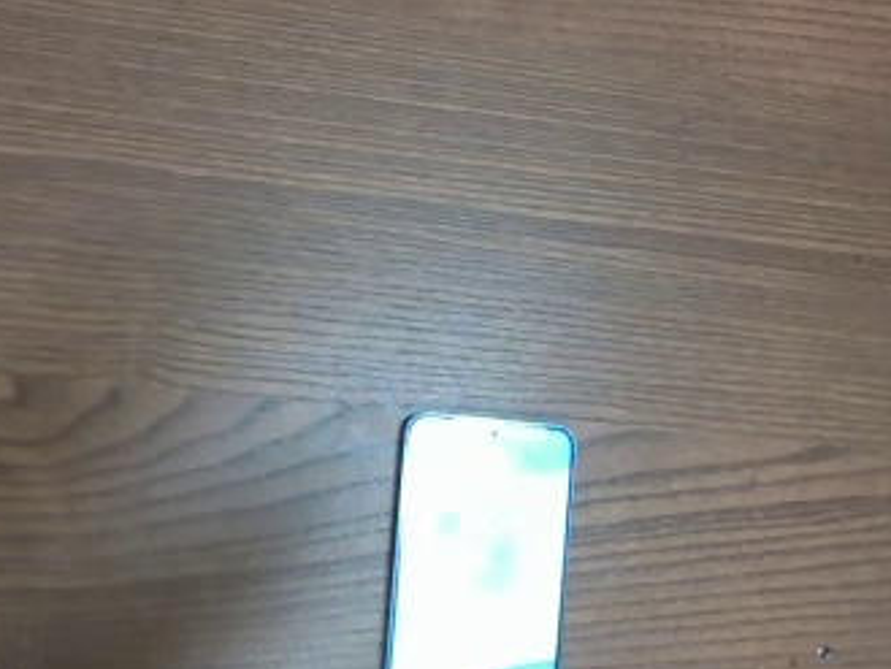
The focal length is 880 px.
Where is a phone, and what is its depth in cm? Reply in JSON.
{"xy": [486, 467], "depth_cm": 37.4}
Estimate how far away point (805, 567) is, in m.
0.416
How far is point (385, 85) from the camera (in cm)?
38.2
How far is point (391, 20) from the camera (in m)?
0.384
